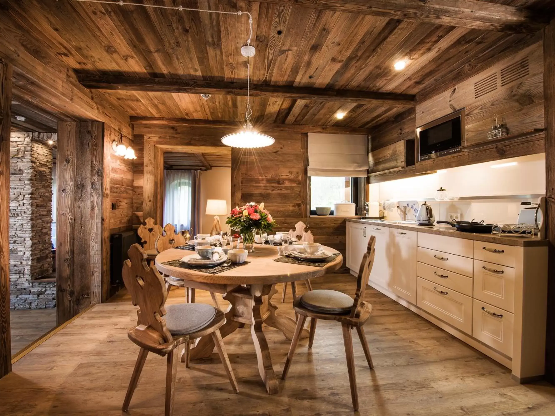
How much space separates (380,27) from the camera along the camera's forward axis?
1.94m

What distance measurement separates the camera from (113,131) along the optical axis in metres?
3.19

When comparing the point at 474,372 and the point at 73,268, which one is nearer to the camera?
the point at 474,372

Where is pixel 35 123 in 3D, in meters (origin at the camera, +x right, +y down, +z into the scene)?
(-3.37, -1.18, 3.37)

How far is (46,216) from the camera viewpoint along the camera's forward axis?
4.00 m

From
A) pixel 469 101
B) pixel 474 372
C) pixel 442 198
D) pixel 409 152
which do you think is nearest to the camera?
pixel 474 372

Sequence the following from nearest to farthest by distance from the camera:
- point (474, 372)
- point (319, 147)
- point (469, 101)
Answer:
1. point (474, 372)
2. point (469, 101)
3. point (319, 147)

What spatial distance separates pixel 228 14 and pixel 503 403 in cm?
301

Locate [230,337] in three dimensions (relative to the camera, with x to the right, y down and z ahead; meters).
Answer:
(-0.41, 1.13, 2.19)

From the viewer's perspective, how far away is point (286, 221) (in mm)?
4277

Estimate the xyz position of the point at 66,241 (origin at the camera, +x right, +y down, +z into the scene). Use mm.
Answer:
(-2475, 391, 2854)

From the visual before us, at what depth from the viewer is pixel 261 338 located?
5.52 feet

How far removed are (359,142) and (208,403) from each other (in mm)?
4151

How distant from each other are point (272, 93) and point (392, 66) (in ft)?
4.02

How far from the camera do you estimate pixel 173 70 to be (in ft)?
8.27

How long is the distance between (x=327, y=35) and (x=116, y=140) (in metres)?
2.85

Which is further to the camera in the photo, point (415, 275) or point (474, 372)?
point (415, 275)

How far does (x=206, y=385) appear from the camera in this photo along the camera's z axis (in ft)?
5.22

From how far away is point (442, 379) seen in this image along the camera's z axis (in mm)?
1737

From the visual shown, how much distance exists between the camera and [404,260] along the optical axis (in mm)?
2849

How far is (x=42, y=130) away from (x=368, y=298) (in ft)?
17.0

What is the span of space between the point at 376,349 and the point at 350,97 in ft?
8.58
